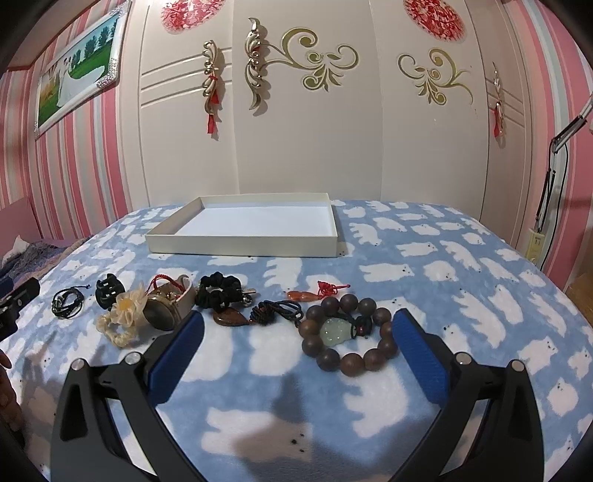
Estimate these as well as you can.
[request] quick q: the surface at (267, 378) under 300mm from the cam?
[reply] yes
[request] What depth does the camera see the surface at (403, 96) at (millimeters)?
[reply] 488mm
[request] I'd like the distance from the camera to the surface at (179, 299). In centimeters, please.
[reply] 20.3cm
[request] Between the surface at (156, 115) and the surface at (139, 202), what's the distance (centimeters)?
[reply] 28.5cm
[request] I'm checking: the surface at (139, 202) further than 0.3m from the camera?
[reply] yes
